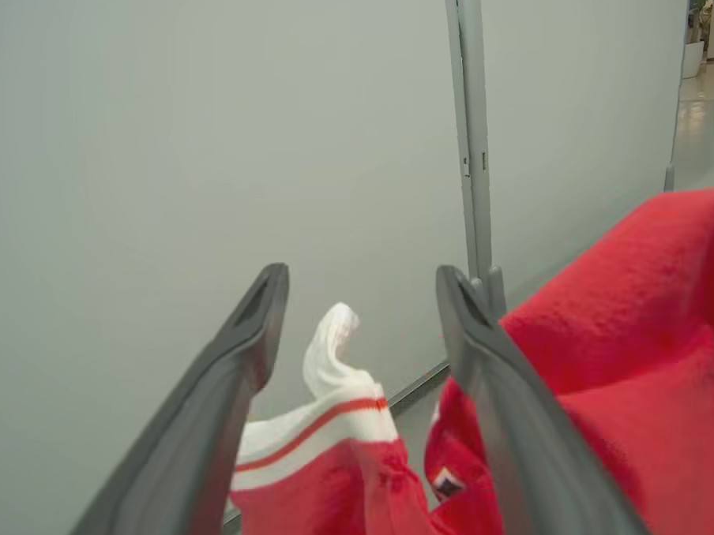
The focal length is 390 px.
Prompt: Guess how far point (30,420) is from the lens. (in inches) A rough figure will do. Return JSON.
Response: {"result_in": 17}

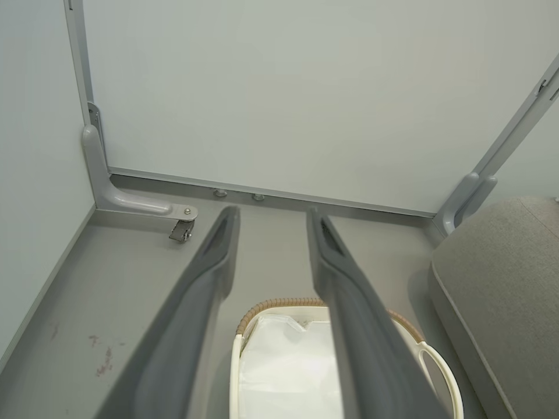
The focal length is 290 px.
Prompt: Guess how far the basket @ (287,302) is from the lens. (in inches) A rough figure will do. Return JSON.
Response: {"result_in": 17}

